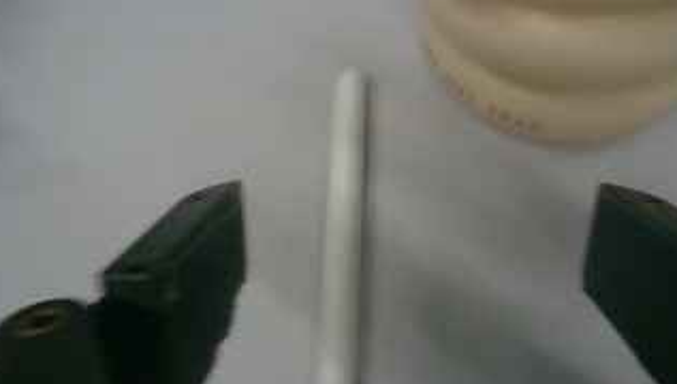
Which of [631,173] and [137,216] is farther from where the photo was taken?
[137,216]

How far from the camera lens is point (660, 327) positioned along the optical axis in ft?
0.23

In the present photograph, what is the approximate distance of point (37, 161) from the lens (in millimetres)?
221

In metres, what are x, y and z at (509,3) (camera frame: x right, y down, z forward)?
(0.042, -0.046, 0.110)

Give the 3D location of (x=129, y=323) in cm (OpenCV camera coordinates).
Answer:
(-2.9, 1.8, 6.7)

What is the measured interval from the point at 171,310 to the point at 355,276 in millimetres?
101

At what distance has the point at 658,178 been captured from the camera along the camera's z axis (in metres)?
0.15

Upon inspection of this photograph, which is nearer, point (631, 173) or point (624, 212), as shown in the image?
point (624, 212)

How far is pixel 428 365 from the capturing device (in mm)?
149

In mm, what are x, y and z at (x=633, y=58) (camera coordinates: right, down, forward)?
(74, -33, 110)

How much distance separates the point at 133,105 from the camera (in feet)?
0.72

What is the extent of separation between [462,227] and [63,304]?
12.5 cm

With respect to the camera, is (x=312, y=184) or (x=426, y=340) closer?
(x=426, y=340)

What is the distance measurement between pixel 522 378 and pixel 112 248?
0.16m

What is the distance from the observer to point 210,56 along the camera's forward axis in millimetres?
219

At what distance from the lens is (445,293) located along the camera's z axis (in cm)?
15.6

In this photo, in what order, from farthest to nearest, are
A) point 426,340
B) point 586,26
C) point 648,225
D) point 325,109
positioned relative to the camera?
point 325,109, point 426,340, point 586,26, point 648,225

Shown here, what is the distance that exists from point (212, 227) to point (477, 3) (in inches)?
3.43

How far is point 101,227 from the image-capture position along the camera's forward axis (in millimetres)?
199

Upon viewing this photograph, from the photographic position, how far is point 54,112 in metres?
0.23

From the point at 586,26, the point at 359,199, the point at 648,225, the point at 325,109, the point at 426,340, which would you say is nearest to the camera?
the point at 648,225

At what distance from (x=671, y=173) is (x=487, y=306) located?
0.255ft

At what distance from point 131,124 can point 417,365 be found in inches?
6.35
